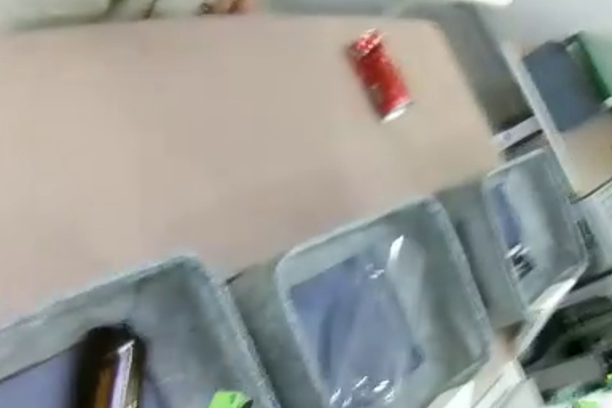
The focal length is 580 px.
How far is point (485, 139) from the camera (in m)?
1.06
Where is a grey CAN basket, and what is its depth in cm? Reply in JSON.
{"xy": [437, 295], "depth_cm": 71.1}
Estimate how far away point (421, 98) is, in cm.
94.2
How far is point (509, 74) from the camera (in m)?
3.26
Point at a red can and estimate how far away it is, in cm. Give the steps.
Location: (380, 77)
Endpoints: (360, 38), (399, 113)
Span in the image = √((399 − 360)² + (113 − 38)²) = 85 px
Real span ≈ 12.7 cm
Depth = focal length × real span ÷ span in the image = 580 × 12.7 ÷ 85 = 86.7 cm
